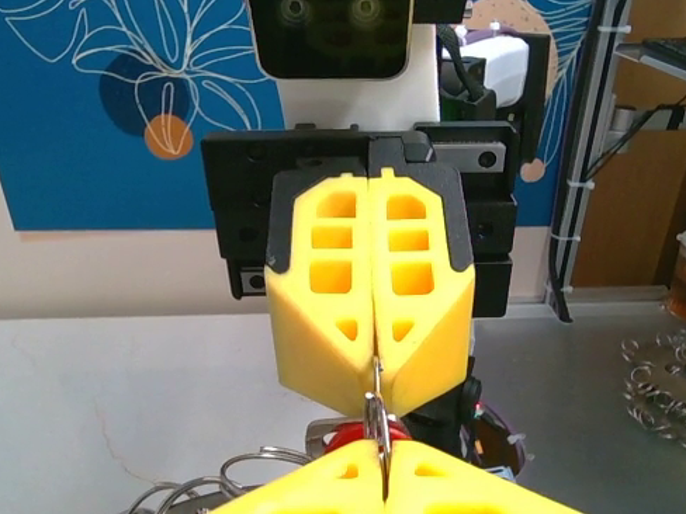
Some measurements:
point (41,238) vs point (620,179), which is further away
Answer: point (620,179)
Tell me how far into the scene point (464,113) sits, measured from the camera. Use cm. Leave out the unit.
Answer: 28.7
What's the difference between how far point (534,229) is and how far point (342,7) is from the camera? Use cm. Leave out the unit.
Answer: 67.4
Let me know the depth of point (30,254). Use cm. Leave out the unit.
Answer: 81.8
